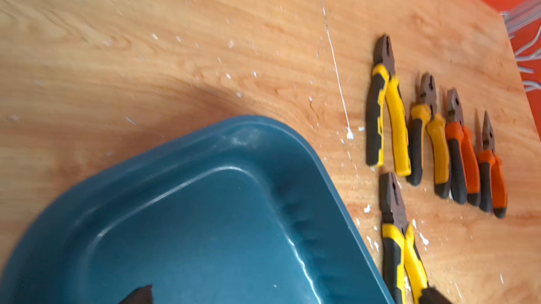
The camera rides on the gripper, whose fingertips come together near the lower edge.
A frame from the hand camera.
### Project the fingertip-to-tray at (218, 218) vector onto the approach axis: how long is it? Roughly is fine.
Roughly 93 mm.

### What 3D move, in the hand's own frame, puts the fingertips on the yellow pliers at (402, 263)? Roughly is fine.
121 mm to the right; 125 mm down; 126 mm forward.

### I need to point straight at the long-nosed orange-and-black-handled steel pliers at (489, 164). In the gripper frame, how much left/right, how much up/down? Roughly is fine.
309 mm to the right; 107 mm down.

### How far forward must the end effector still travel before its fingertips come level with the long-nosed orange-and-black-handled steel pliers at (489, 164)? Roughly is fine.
Roughly 278 mm.

